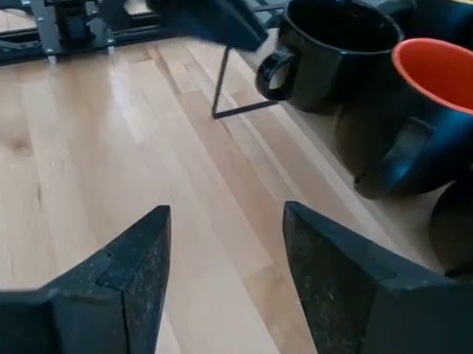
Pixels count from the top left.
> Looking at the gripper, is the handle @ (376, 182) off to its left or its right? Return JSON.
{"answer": "right"}
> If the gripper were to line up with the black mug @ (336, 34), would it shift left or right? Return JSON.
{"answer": "right"}
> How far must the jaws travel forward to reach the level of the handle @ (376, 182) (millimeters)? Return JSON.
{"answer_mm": 142}
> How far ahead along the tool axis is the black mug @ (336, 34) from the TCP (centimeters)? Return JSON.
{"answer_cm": 27.7}
